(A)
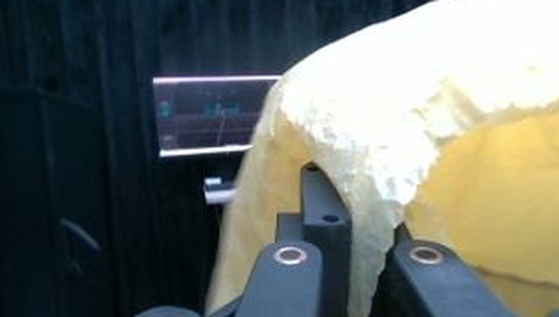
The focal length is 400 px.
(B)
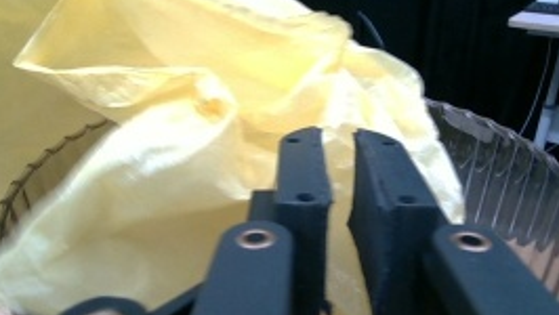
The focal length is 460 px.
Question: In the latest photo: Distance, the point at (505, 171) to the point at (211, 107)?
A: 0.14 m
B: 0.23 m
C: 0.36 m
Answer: A

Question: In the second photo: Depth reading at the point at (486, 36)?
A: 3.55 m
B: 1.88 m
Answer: B

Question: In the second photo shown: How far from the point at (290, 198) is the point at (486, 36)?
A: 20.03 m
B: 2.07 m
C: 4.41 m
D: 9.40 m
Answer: B

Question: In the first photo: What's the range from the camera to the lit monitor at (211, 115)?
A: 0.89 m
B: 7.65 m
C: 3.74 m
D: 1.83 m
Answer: D

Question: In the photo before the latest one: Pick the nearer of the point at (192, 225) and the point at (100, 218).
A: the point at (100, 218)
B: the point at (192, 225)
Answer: A

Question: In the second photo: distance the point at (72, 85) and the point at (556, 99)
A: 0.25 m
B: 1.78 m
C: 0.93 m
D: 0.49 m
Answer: B

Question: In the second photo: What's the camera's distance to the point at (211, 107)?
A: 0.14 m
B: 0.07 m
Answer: A

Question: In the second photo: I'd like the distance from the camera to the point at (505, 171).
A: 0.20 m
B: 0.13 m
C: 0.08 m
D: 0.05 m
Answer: A

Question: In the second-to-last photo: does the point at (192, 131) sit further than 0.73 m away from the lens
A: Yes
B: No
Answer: A

